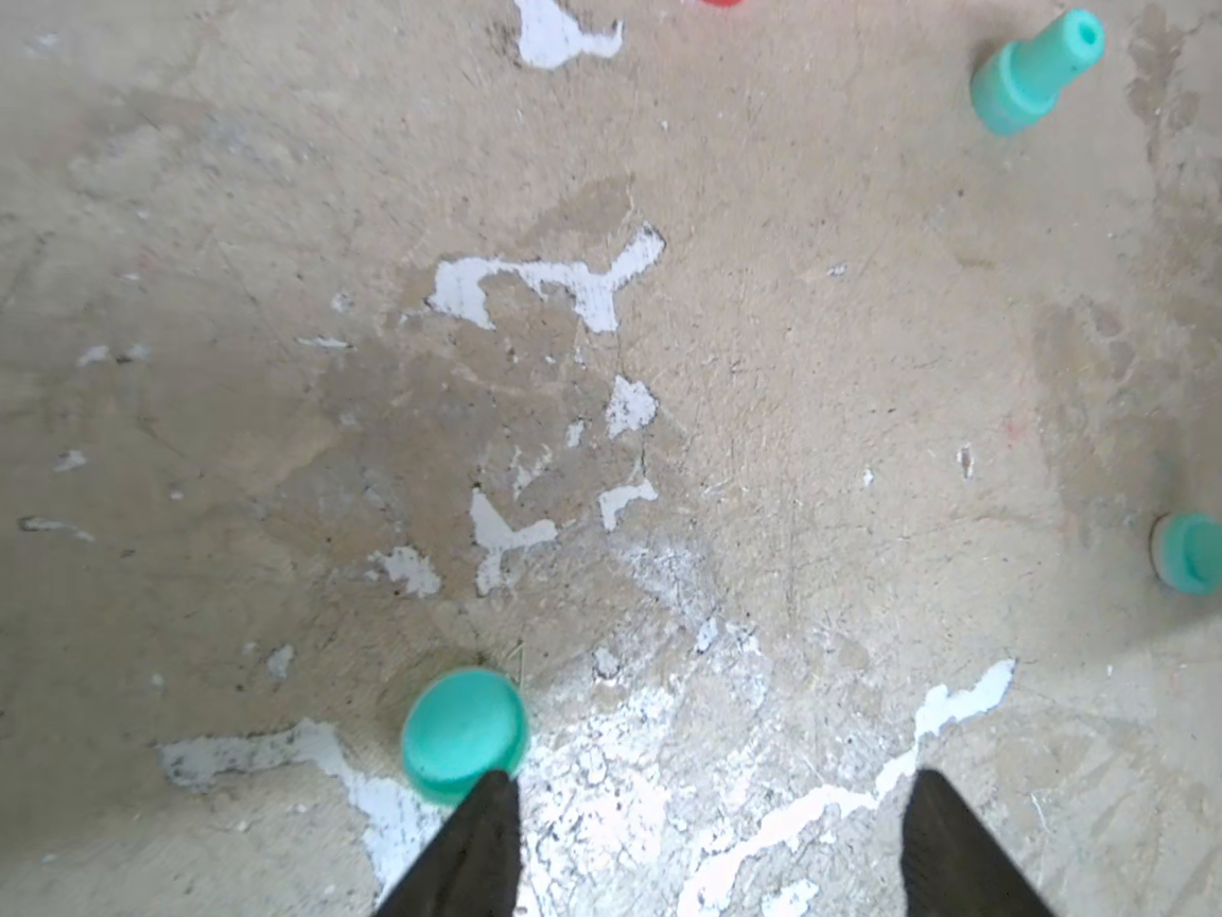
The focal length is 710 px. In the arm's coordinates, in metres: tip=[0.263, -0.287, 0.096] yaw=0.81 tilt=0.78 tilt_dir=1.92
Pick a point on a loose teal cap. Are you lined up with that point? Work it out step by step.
Loose teal cap: at (466, 734)
Going straight down, the gripper lands at: (578, 709)
Offset right in the image: about -0.026 m
Offset up in the image: about -0.002 m
Image right, in the arm's axes = (cos(yaw), sin(yaw)) = (cos(0.81), sin(0.81)) = (0.689, 0.724)
Image up, in the arm's axes = (-sin(yaw), cos(yaw)) = (-0.724, 0.689)
Move = offset right * image right + offset up * image up = -0.026 * (0.689, 0.724) + (-0.002) * (-0.724, 0.689) = (-0.016, -0.020) m
New position = tip + move = (0.263, -0.287) + (-0.016, -0.020) = (0.247, -0.307) m
Length of the move = sqrt((-0.016)^2 + (-0.020)^2) = 0.026 m
Lined up (within 0.02 m)? 0.026 >= 0.02, so no
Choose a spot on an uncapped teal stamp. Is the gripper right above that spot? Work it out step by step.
Uncapped teal stamp: at (1214, 553)
Going straight down, the gripper lands at: (578, 709)
Offset right in the image: about 0.206 m
Offset up in the image: about 0.035 m
Image right, in the arm's axes = (cos(yaw), sin(yaw)) = (cos(0.81), sin(0.81)) = (0.689, 0.724)
Image up, in the arm's axes = (-sin(yaw), cos(yaw)) = (-0.724, 0.689)
Move = offset right * image right + offset up * image up = 0.206 * (0.689, 0.724) + 0.035 * (-0.724, 0.689) = (0.117, 0.173) m
New position = tip + move = (0.263, -0.287) + (0.117, 0.173) = (0.380, -0.114) m
Length of the move = sqrt(0.117^2 + 0.173^2) = 0.209 m
Lined up (within 0.02 m)? 0.209 >= 0.02, so no
